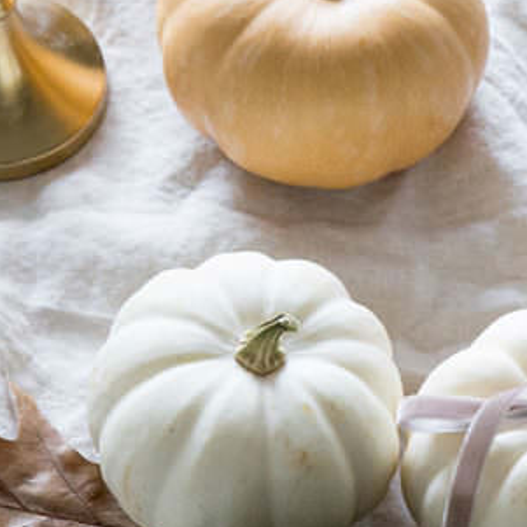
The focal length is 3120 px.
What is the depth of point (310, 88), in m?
1.061
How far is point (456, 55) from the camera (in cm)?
107.6
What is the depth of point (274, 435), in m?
0.966
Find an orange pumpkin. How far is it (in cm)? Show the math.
Position in the image: (323, 32)
Edge pixels: (158, 14), (484, 49)
Apparent span = sqrt((484 - 158)^2 + (49 - 14)^2) = 328 px
True span: about 11.3 cm
Distance from the camera = focal length * true span / apparent span = 3120 * 11.3 / 328 = 107.5 cm
